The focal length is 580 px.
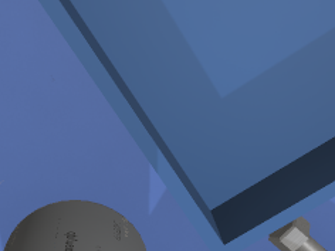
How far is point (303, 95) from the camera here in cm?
19.9

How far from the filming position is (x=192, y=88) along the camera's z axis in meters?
0.194

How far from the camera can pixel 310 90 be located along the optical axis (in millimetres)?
198

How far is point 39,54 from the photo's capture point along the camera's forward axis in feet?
0.621

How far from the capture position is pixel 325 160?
0.633 ft
